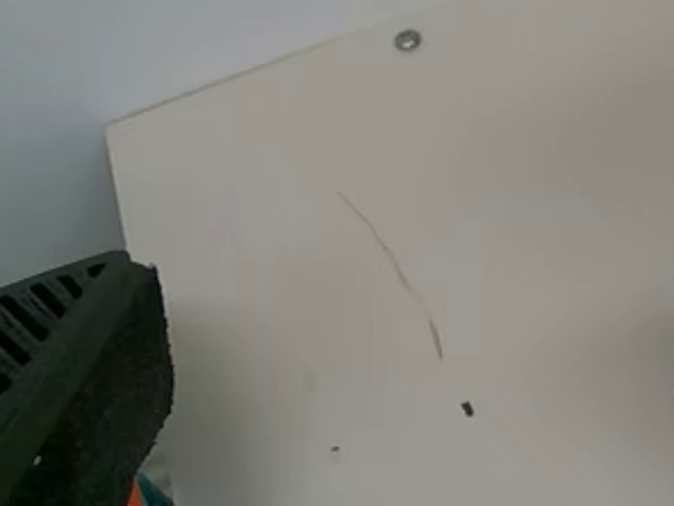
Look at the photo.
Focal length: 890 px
Operator: Check: the surface at (524, 463) nearer than 0.2 m to camera?
a. Yes b. No
Robot: b
Operator: How long would a straight line from the surface at (524, 463) to the surface at (399, 7) be?
a. 0.15 m b. 0.09 m c. 0.25 m
Robot: c
Operator: The surface at (570, 295) and the surface at (399, 7): which is further from the camera?
a. the surface at (399, 7) b. the surface at (570, 295)
Robot: a
Operator: Please compute the straight-line distance between the surface at (365, 213) and the surface at (595, 160).
a. 0.04 m b. 0.07 m c. 0.19 m d. 0.11 m
Robot: d
Operator: How far is the surface at (629, 142) from where the picture was taken?
a. 0.41 m b. 0.91 m c. 0.61 m
Robot: a
Operator: Distance of the surface at (365, 213) from the lens?
a. 0.43 m b. 0.30 m
Robot: a
